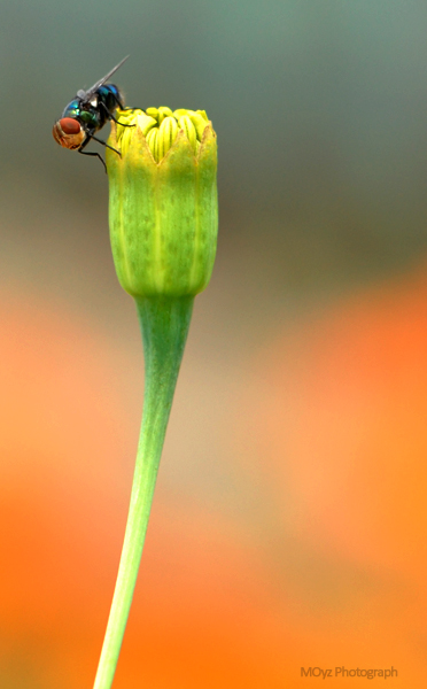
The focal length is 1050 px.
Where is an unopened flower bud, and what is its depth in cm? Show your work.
Position in the image: (162, 201)
Edges: (162, 107), (164, 295)
Apparent span = sqrt((164 - 162)^2 + (295 - 107)^2) = 188 px
Physical span: about 1.5 cm
Distance = focal length * physical span / apparent span = 1050 * 1.5 / 188 = 8.4 cm
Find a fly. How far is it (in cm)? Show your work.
Position in the image: (90, 116)
Edges: (67, 147), (127, 55)
Apparent span = sqrt((127 - 67)^2 + (147 - 55)^2) = 110 px
Physical span: about 1.1 cm
Distance = focal length * physical span / apparent span = 1050 * 1.1 / 110 = 10.5 cm
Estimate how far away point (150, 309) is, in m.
0.086
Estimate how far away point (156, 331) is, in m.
0.086
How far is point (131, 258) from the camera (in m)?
0.082
